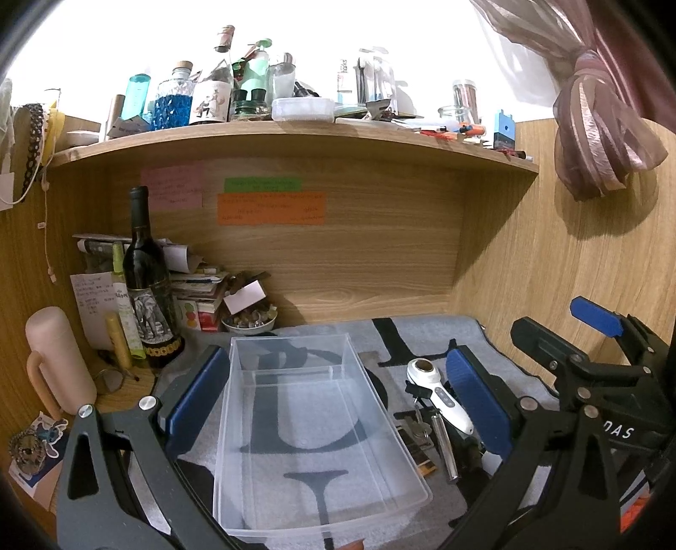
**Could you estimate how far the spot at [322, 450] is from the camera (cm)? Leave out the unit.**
24.9

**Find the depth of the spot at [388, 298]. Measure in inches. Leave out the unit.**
22.8

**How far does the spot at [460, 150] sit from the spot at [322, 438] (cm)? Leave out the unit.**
39.5

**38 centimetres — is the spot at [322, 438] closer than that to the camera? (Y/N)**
Y.

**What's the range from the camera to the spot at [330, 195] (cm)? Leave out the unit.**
48.6

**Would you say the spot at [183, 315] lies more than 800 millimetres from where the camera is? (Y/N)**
N.

